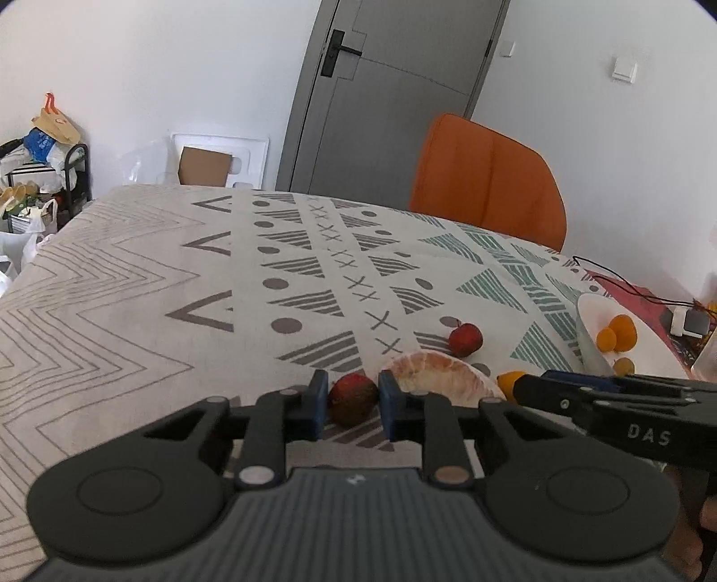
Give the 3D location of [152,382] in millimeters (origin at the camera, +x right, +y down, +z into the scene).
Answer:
(-100, 41, 138)

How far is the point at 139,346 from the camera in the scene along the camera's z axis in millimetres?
152

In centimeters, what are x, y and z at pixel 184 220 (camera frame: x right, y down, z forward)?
(-15.5, -7.1, 26.8)

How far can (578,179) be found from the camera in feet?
2.996

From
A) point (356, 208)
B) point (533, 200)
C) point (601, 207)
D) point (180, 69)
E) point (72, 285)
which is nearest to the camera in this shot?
point (72, 285)

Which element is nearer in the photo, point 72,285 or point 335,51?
point 72,285

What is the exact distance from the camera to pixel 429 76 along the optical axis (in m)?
1.304

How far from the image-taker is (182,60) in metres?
1.006

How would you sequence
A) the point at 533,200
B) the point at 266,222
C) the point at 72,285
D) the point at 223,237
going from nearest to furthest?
the point at 72,285 → the point at 223,237 → the point at 266,222 → the point at 533,200

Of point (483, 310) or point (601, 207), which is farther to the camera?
point (601, 207)

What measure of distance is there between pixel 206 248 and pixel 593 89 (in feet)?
4.282

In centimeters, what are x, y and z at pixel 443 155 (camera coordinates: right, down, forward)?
(17.3, -28.6, 60.2)

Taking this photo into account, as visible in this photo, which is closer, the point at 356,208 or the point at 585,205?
the point at 356,208

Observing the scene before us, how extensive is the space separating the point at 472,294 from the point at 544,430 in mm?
228

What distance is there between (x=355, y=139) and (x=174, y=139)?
0.842 meters

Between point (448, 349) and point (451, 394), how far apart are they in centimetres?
5.1

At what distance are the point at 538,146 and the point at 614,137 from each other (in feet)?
1.197

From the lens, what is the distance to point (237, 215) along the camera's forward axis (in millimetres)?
298

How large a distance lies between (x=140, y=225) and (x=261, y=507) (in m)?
0.280

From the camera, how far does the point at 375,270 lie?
0.904 feet

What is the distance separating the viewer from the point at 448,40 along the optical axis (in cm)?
119.4

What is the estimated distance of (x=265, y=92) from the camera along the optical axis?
1.212 metres

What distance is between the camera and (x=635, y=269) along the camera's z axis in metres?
0.720
